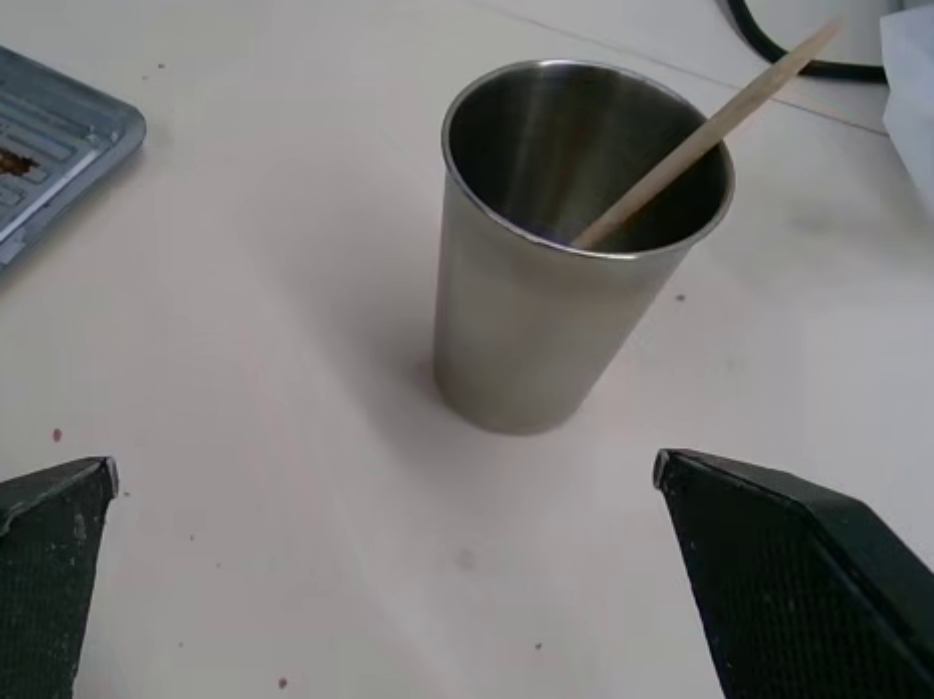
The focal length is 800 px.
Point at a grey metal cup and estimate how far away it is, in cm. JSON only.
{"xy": [548, 141], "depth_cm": 21.7}
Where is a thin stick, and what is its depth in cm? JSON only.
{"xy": [770, 83], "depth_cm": 18.4}
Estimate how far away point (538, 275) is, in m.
0.19
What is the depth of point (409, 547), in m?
0.22
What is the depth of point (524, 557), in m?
0.22
